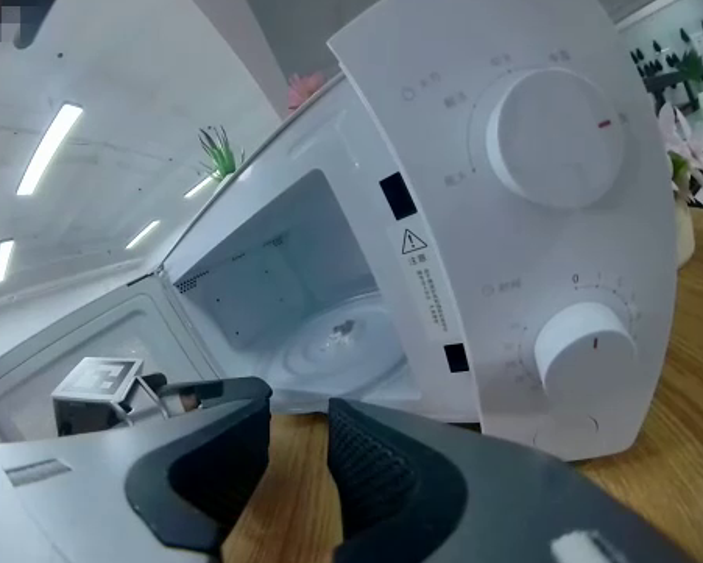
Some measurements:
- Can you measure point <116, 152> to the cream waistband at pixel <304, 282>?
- I can't tell, because I don't see any cream waistband.
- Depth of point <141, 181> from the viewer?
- Relative to the camera, point <141, 181> sits at a depth of 291.2 cm.
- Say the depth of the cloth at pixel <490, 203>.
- I can't spot any cloth.
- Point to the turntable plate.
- <340, 342>
